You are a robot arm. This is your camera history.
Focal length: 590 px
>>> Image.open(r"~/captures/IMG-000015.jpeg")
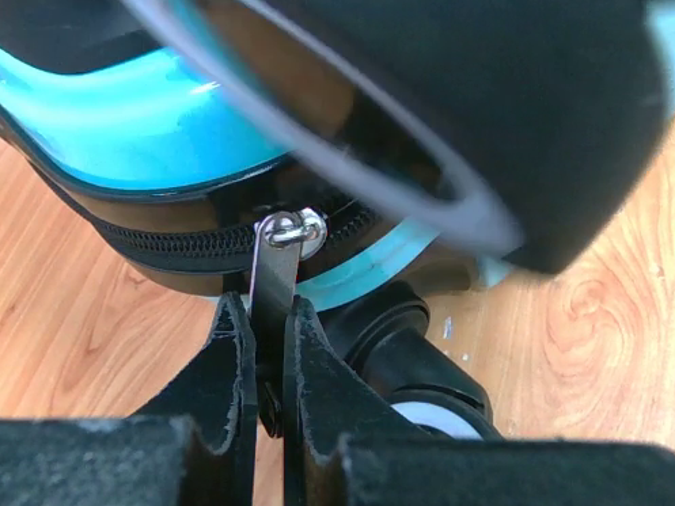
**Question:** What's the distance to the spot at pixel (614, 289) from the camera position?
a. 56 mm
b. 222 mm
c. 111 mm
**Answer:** b.

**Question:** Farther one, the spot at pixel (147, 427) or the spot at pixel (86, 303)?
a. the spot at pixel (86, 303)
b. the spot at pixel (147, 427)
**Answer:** a.

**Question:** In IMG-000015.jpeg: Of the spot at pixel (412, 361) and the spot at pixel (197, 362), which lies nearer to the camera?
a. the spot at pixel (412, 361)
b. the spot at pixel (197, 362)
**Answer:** b.

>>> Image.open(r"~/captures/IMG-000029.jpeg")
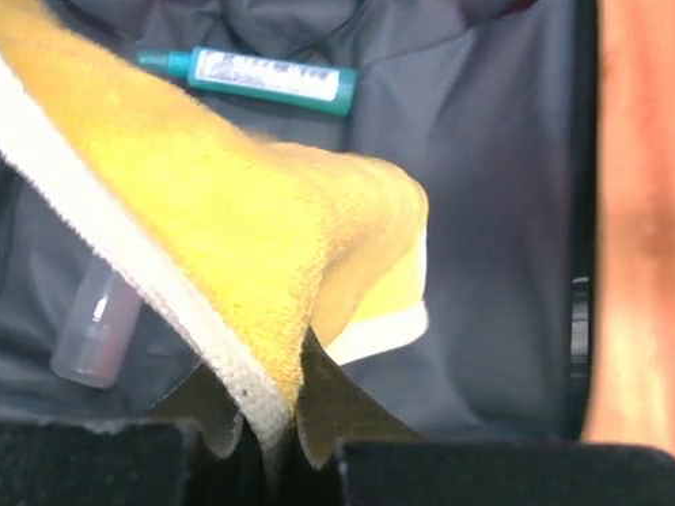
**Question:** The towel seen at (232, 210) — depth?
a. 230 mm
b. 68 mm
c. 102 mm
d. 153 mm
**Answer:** c.

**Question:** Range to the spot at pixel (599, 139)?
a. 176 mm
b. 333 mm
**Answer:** b.

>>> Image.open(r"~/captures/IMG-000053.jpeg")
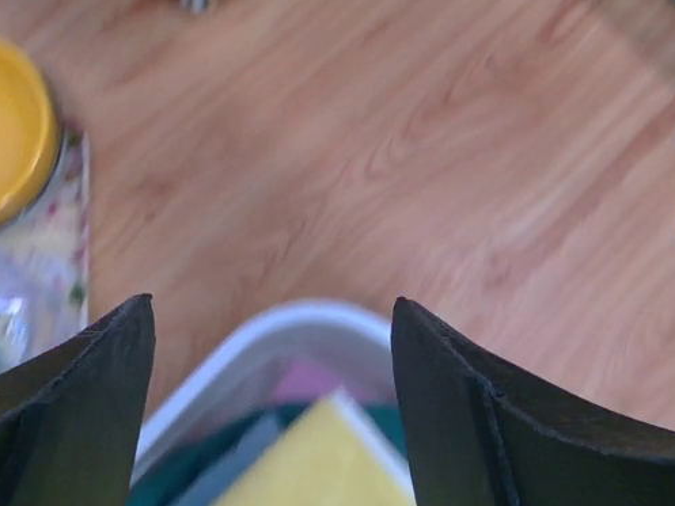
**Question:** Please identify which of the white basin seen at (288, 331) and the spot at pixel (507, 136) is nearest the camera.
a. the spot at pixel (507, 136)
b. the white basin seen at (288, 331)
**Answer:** b.

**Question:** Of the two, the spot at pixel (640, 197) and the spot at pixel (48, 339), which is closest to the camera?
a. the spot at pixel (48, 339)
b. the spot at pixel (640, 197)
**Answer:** a.

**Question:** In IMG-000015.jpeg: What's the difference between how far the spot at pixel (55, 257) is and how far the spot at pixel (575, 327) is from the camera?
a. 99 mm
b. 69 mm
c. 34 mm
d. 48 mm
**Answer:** a.

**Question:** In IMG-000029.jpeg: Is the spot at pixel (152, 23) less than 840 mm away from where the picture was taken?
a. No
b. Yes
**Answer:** b.

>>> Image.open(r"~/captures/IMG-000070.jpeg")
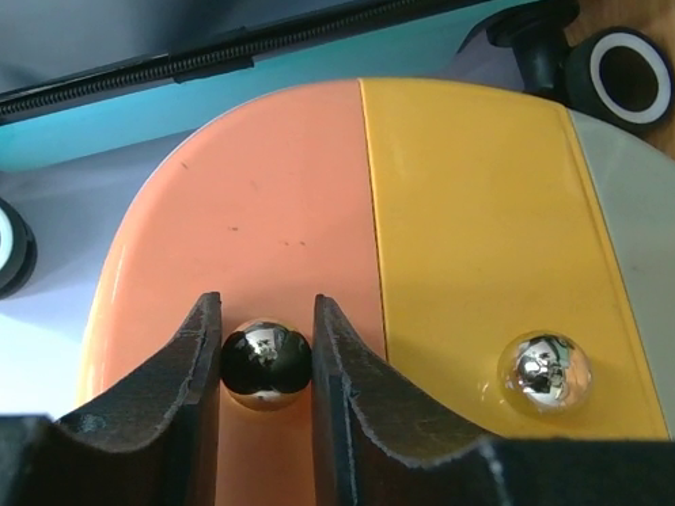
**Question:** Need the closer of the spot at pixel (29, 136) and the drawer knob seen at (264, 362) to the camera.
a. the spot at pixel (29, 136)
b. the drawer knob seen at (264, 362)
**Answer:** b.

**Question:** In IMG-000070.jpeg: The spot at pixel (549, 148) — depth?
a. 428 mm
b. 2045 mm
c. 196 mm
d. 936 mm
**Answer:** c.

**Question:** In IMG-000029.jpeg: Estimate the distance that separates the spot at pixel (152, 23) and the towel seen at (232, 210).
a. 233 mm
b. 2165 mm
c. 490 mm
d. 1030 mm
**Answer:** c.

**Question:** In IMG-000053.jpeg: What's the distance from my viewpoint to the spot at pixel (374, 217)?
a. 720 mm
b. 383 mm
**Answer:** b.

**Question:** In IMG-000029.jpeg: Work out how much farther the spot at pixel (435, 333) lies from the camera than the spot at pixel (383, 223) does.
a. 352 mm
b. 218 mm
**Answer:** b.

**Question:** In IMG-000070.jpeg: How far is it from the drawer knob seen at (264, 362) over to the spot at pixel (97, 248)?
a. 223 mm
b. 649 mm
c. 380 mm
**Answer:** a.

